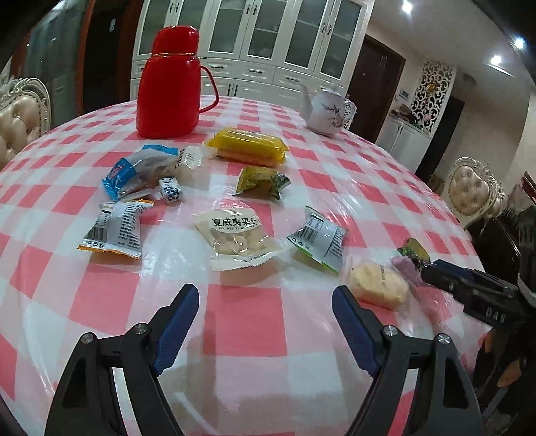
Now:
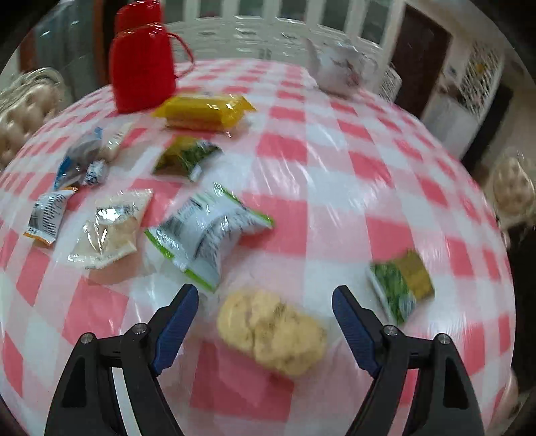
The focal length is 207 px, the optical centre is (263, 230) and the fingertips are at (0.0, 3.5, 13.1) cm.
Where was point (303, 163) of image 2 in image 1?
[336, 192]
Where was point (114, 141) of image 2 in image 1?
[188, 161]
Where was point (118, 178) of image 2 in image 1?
[197, 196]
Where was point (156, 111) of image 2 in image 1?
[208, 141]
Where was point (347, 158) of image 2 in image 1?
[359, 188]
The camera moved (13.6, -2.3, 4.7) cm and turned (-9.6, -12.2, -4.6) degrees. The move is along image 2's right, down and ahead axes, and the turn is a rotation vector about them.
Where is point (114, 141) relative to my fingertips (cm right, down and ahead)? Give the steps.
In image 1: (188, 161)
Lens distortion: too large to triangulate
Estimated depth ≈ 17.1 cm
Right of the camera ≈ -16.9 cm
Down from the camera ≈ -10.1 cm
Offset = (right, down, depth) - fingertips = (-16.9, -10.1, 17.1) - (0.0, 3.5, 13.1) = (-16.9, -13.6, 4.0) cm
If I closed now, would that point be between the fingertips? no
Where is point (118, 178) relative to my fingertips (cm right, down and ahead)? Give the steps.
In image 1: (197, 196)
Lens distortion: too large to triangulate
Estimated depth ≈ 17.6 cm
Right of the camera ≈ -15.7 cm
Down from the camera ≈ -5.7 cm
Offset = (right, down, depth) - fingertips = (-15.7, -5.7, 17.6) - (0.0, 3.5, 13.1) = (-15.7, -9.2, 4.5) cm
If I closed now, would that point be between the fingertips? no
